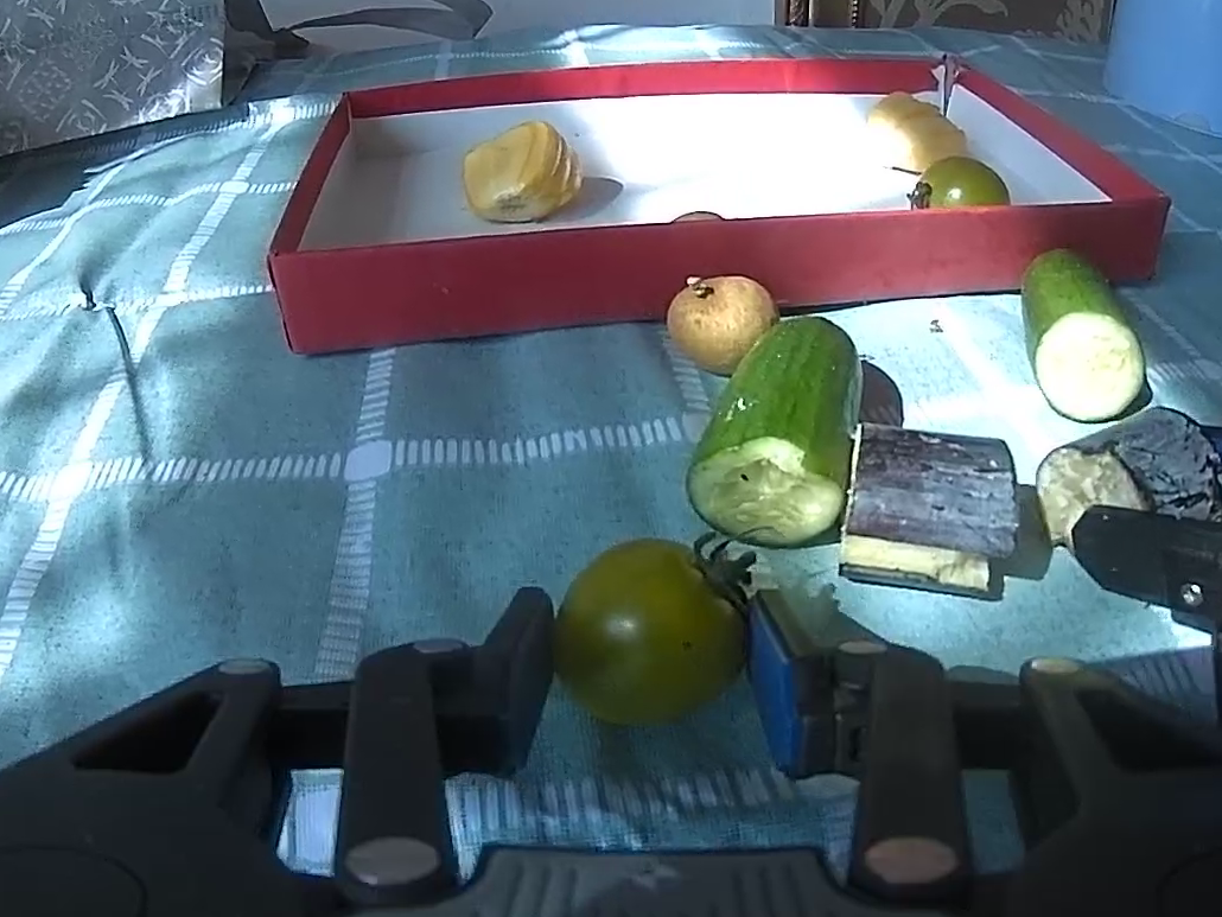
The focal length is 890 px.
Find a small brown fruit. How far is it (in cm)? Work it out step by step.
Pixel: (721, 320)
Edge pixels: (684, 355), (751, 279)
Span in pixels = √((751 − 684)² + (355 − 279)²) = 101 px
True span ≈ 2.8 cm
Depth = focal length × true span ÷ span in pixels = 890 × 2.8 ÷ 101 = 24.7 cm
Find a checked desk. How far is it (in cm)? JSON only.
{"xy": [87, 399], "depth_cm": 23.5}
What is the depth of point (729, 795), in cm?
14.2
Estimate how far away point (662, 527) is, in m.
0.20
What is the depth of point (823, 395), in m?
0.19
